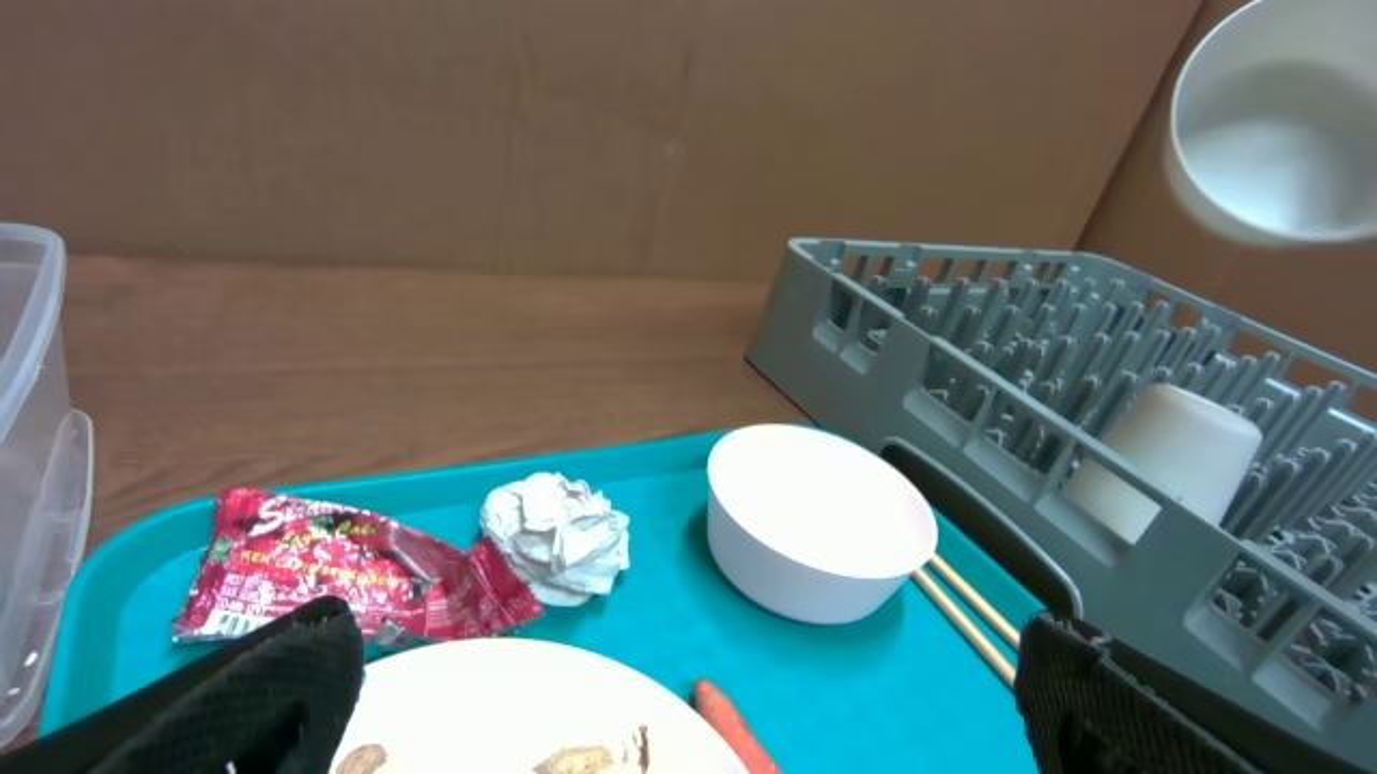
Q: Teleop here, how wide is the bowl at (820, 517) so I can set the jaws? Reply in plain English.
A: Width-wise, the bowl at (820, 517) comes in at 118 mm.
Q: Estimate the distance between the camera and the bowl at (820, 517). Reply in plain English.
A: The bowl at (820, 517) appears at a camera distance of 350 mm.
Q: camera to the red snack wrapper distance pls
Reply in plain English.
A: In this image, the depth of the red snack wrapper is roughly 280 mm.
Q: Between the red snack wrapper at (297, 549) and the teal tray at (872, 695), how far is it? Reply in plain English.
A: Between the teal tray at (872, 695) and the red snack wrapper at (297, 549), the distance is 253 mm.
